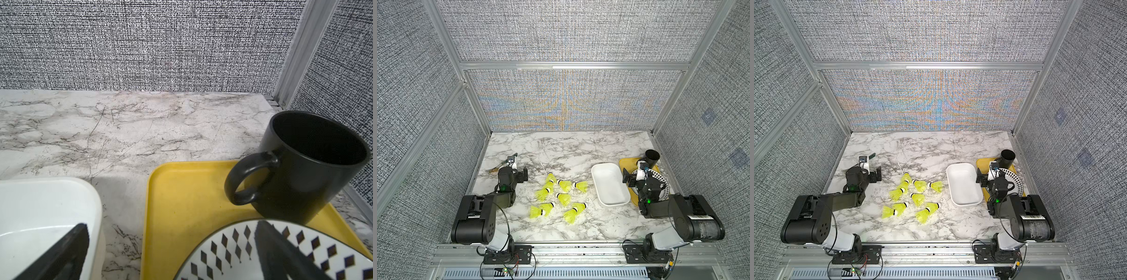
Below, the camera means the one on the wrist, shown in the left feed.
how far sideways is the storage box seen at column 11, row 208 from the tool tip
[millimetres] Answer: Roughly 174 millimetres to the left.
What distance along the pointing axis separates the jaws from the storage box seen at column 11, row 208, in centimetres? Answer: Looks like 7.0 centimetres.
